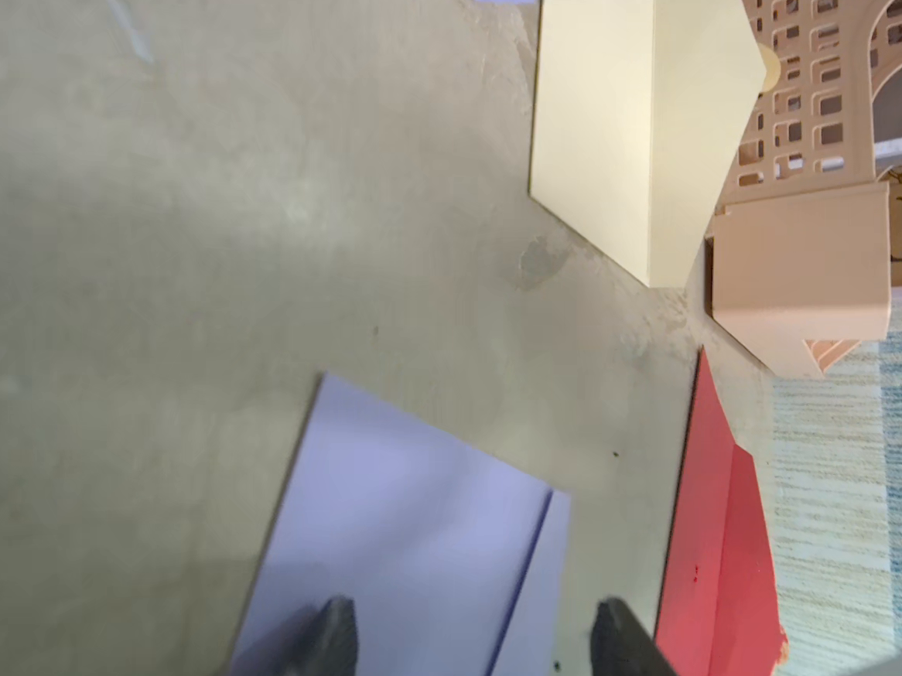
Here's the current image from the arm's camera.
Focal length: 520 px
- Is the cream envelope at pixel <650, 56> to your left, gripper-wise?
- No
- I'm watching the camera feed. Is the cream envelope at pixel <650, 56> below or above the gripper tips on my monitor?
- Above
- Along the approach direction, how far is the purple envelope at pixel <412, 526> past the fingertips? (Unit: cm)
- 1.7 cm
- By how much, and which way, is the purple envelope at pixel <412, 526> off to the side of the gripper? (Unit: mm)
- 14 mm left
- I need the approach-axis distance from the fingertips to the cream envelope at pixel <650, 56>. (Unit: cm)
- 19.4 cm
